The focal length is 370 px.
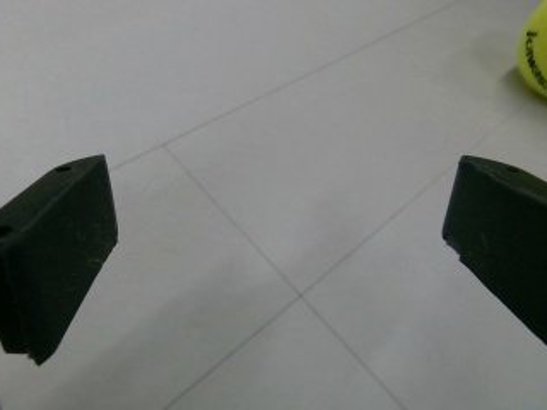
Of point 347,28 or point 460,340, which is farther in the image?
point 347,28

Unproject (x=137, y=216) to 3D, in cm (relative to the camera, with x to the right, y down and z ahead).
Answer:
(-5.4, 0.4, 14.4)

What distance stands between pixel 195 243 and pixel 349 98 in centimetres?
12.1

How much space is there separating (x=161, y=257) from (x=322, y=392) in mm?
71

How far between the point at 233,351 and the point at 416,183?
0.367ft

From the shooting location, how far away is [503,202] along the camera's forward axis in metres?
0.079

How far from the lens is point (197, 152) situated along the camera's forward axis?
167 mm

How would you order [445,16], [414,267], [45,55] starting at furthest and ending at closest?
[445,16] > [45,55] > [414,267]

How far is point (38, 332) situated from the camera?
64 mm

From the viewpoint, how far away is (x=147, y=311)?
12.2 centimetres

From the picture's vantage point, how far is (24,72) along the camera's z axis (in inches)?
7.36

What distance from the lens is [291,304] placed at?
13.1cm

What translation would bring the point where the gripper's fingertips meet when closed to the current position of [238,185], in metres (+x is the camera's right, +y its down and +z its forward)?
(-0.015, -0.004, 0.052)

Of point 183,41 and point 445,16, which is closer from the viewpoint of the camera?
point 183,41

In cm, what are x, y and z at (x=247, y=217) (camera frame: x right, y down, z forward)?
(-1.1, 0.5, 15.0)

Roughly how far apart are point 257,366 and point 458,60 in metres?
0.228

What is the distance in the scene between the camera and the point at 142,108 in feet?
0.595

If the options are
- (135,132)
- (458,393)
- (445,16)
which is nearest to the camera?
(458,393)

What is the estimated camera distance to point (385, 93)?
8.34 inches

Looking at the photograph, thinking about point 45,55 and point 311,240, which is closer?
point 311,240

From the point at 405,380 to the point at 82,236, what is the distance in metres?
0.108

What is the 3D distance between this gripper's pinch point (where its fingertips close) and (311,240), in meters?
0.047

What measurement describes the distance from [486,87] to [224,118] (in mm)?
161

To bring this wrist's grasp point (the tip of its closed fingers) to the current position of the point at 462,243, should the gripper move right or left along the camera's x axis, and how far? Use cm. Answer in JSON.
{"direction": "right", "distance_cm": 4.6}

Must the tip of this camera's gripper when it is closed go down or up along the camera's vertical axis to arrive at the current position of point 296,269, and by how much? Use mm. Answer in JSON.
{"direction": "down", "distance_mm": 29}

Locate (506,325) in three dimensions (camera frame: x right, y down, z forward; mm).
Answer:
(86, 44, 140)

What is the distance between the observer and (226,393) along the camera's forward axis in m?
0.112
